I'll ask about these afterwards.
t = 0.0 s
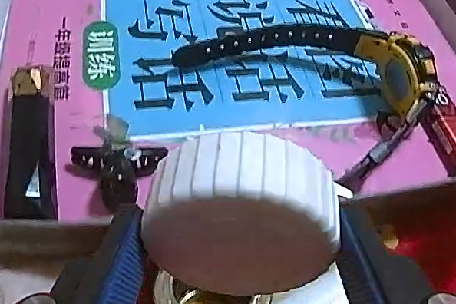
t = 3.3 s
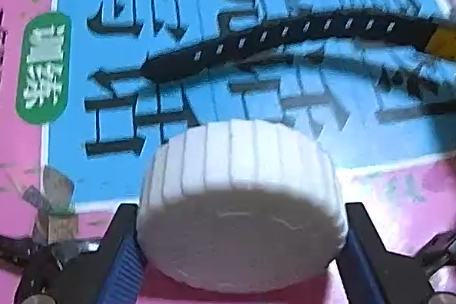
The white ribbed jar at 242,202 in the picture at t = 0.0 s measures 4.3 centimeters across.
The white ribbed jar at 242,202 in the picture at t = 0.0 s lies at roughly 9.6 centimeters from the camera.
